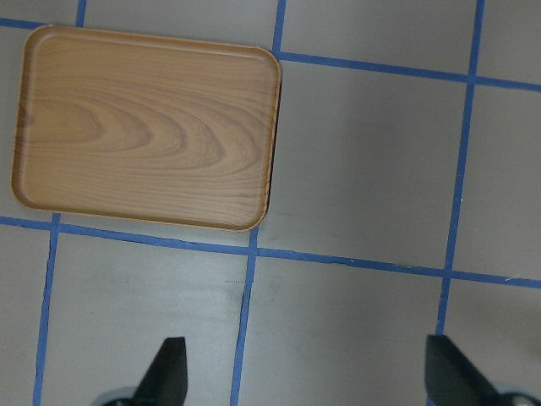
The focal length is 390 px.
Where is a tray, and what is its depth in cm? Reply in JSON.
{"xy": [141, 127], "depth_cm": 47.6}
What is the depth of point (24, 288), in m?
0.480
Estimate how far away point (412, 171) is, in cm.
48.2
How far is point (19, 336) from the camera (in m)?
0.481
